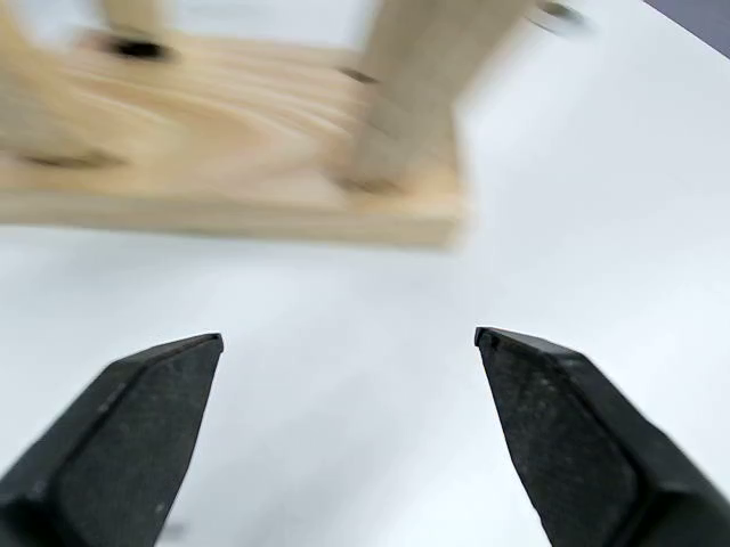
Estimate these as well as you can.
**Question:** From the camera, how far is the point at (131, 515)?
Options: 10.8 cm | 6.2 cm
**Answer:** 6.2 cm

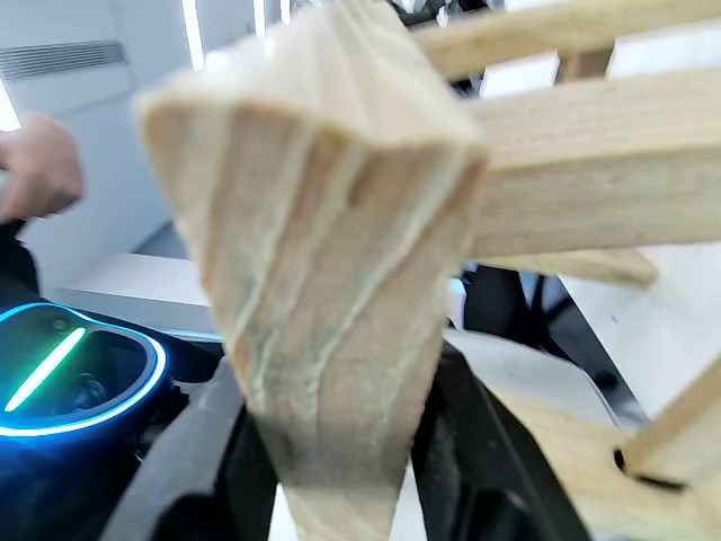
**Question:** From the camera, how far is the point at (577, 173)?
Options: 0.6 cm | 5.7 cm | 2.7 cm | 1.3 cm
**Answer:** 5.7 cm

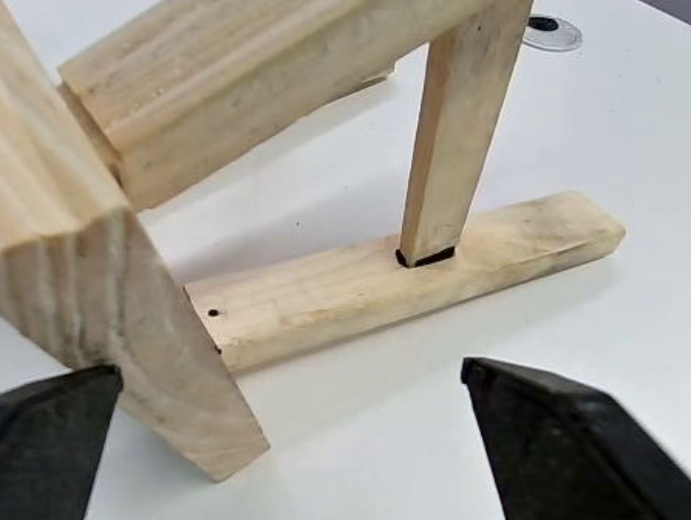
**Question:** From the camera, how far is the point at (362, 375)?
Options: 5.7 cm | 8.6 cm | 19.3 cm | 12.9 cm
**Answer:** 19.3 cm

